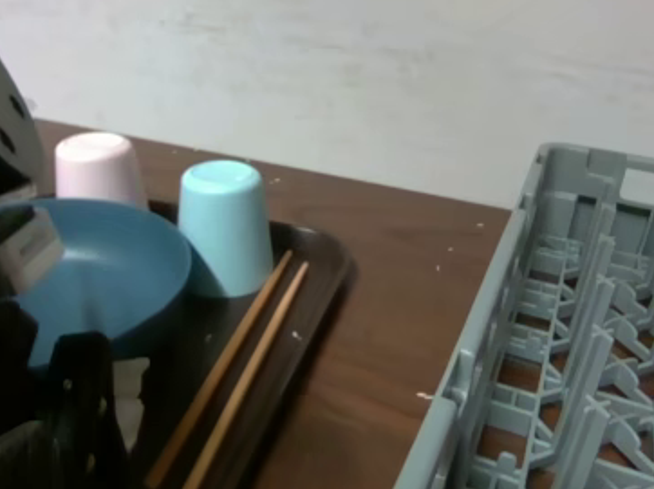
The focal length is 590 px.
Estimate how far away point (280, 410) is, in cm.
34.0
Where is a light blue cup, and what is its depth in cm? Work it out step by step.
Pixel: (224, 222)
Edges: (217, 160), (232, 297)
Apparent span = sqrt((232 - 217)^2 + (297 - 160)^2) = 138 px
Real span ≈ 10.0 cm
Distance = focal length * real span / apparent span = 590 * 10.0 / 138 = 42.8 cm
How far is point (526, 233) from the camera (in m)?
0.389
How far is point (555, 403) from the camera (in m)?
0.352
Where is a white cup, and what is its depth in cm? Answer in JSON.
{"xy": [96, 157], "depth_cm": 44.0}
